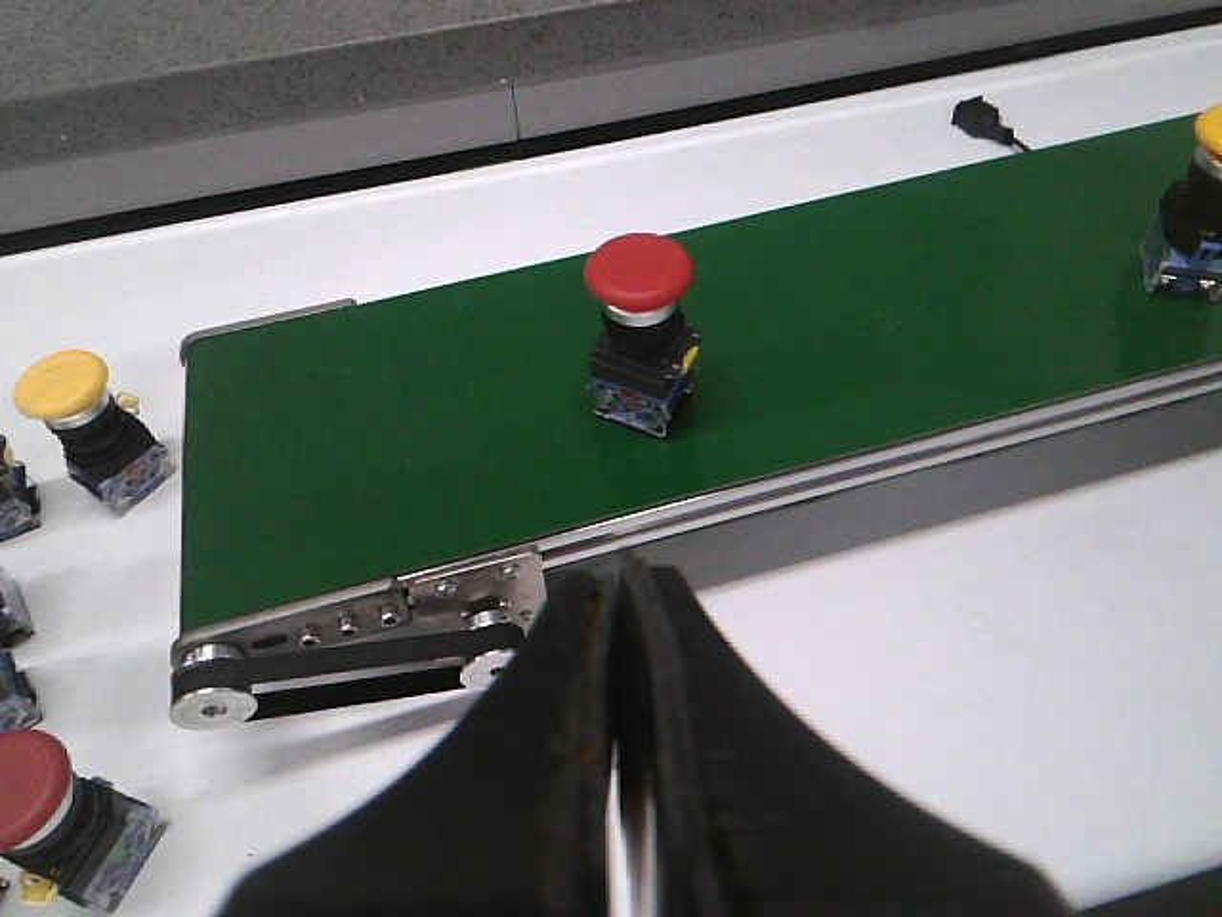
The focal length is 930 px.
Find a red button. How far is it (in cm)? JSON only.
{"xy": [638, 272], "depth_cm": 31.8}
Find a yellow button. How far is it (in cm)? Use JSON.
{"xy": [62, 386], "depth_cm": 40.1}
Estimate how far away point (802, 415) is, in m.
0.375
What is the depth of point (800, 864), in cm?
5.9
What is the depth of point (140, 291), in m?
0.547
